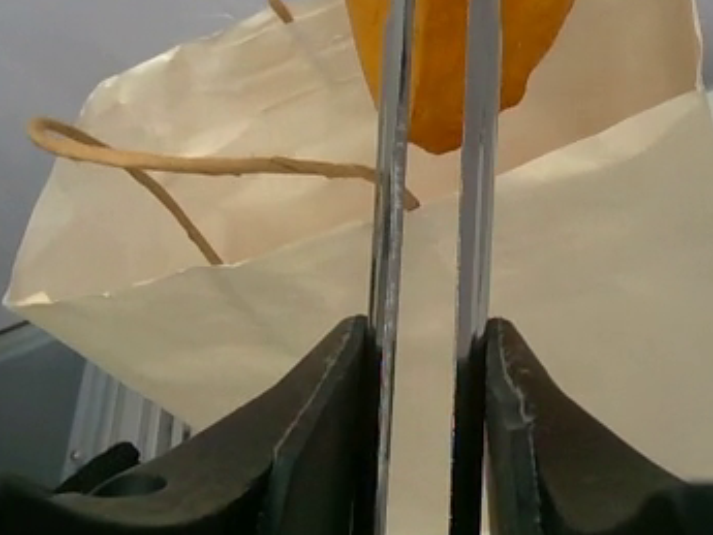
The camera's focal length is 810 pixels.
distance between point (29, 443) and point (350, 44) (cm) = 54.7
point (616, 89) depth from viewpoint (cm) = 36.2
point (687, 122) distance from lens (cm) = 22.1
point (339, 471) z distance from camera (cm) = 11.3
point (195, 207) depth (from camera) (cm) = 40.9
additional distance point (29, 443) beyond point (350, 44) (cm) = 39.2
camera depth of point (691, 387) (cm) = 32.2
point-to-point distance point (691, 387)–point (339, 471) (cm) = 25.3
